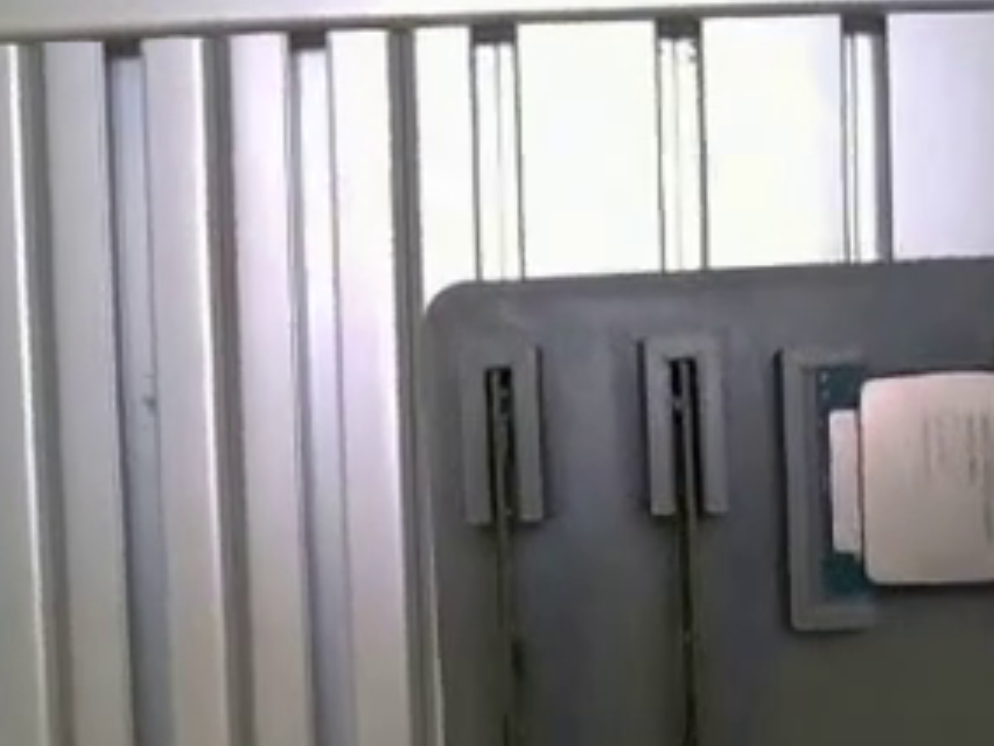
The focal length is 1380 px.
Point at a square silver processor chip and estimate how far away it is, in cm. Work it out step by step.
Pixel: (957, 446)
Edge pixels: (957, 373), (957, 583)
Size in pixels = 583 - 373 = 210 px
Real size ~ 4.2 cm
Depth = focal length * real size / size in pixels = 1380 * 4.2 / 210 = 27.6 cm
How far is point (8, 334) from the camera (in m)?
0.297
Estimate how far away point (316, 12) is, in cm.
29.3
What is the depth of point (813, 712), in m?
0.292
